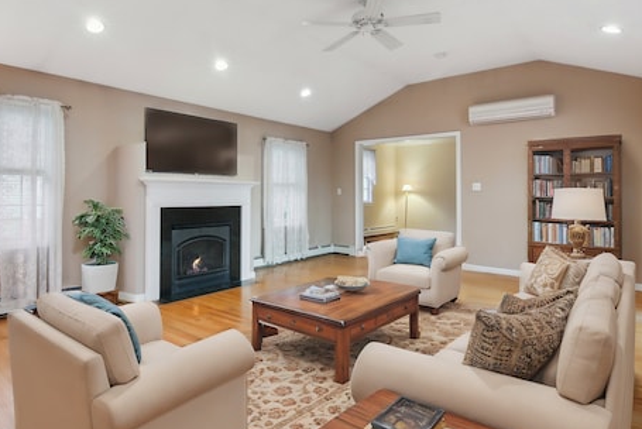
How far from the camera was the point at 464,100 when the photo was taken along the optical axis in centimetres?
672

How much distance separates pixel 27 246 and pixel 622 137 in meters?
7.21

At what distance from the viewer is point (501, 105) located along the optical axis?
623 centimetres

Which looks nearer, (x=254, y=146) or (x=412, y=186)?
(x=254, y=146)

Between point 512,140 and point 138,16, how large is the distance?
5.35 metres

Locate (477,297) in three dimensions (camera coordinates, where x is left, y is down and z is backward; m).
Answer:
(-1.82, 0.97, -5.09)

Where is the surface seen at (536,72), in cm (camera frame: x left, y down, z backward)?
(-302, -203, -613)

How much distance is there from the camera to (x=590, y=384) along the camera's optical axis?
4.63 ft

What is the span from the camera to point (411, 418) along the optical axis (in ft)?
4.42

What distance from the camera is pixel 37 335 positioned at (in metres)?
1.55

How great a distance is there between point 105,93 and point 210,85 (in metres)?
1.33

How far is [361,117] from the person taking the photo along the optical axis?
25.9 ft

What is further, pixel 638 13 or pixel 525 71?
pixel 525 71

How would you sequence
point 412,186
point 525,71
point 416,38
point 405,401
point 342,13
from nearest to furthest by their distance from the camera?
point 405,401 < point 342,13 < point 416,38 < point 525,71 < point 412,186

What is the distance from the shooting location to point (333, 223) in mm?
8447

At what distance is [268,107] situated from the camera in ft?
21.1

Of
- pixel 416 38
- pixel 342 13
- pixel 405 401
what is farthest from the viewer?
pixel 416 38

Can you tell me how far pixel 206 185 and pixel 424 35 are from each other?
3.25 meters

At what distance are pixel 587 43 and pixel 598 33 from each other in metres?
0.45

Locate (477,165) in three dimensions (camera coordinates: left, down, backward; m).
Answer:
(-2.40, -0.77, -6.67)

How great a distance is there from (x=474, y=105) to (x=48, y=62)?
5851 mm

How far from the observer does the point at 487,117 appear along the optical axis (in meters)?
6.38

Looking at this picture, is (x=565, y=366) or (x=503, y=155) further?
(x=503, y=155)
